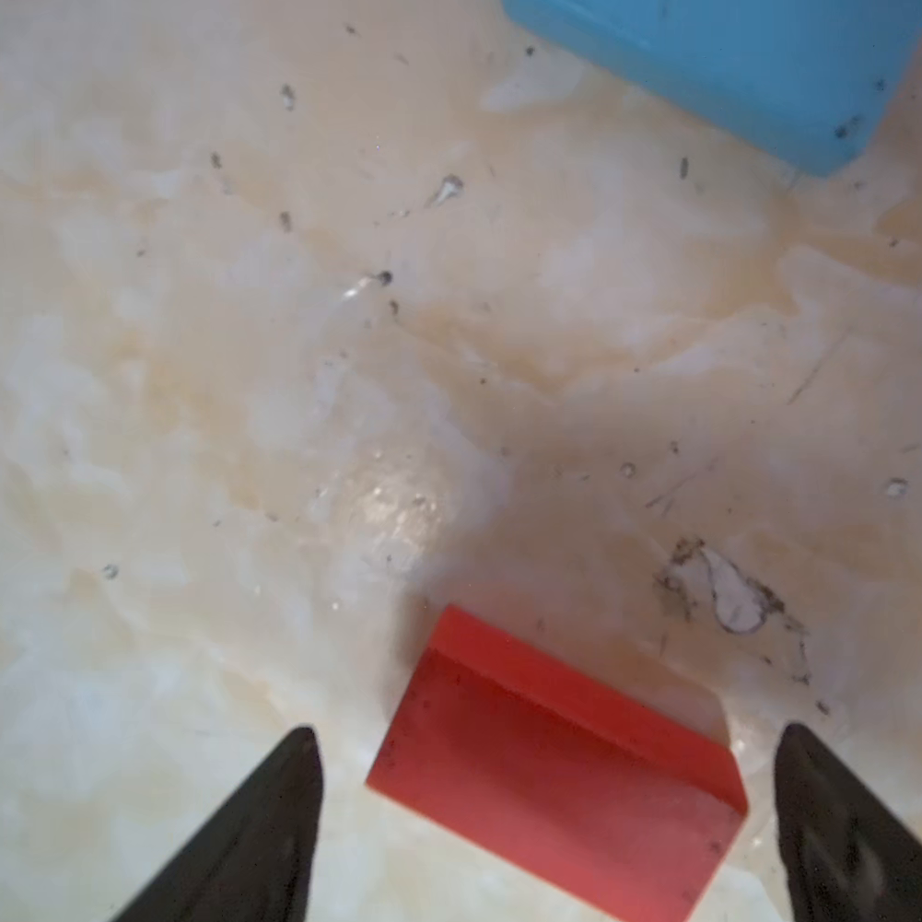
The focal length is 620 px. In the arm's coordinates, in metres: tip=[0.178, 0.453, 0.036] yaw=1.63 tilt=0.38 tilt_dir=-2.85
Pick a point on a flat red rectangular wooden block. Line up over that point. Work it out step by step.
Flat red rectangular wooden block: pixel (549, 785)
Where the gripper would land: (545, 737)
Error right in the picture ~ 0.002 m
Error up in the picture ~ -0.008 m
Picture right, in the arm's axes = (cos(yaw), sin(yaw)) = (cos(1.63), sin(1.63)) = (-0.059, 0.998)
Picture up, in the arm's axes = (-sin(yaw), cos(yaw)) = (-0.998, -0.059)
Move = error right * picture right + error up * picture up = 0.002 * (-0.059, 0.998) + (-0.008) * (-0.998, -0.059) = (0.008, 0.002) m
New position = tip + move = (0.178, 0.453) + (0.008, 0.002) = (0.186, 0.455) m
Distance to move = sqrt(0.008**2 + 0.002**2) = 0.008 m
Already lined up (within 0.02 m)? 0.008 < 0.02, so yes
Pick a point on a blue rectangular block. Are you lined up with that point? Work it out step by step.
Blue rectangular block: pixel (721, 9)
Where the gripper would land: (545, 737)
Error right in the picture ~ 0.024 m
Error up in the picture ~ 0.104 m
Picture right, in the arm's axes = (cos(yaw), sin(yaw)) = (cos(1.63), sin(1.63)) = (-0.059, 0.998)
Picture up, in the arm's axes = (-sin(yaw), cos(yaw)) = (-0.998, -0.059)
Move = error right * picture right + error up * picture up = 0.024 * (-0.059, 0.998) + 0.104 * (-0.998, -0.059) = (-0.105, 0.018) m
New position = tip + move = (0.178, 0.453) + (-0.105, 0.018) = (0.073, 0.471) m
Distance to move = sqrt((-0.105)**2 + 0.018**2) = 0.107 m
Lined up (within 0.02 m)? 0.107 >= 0.02, so no
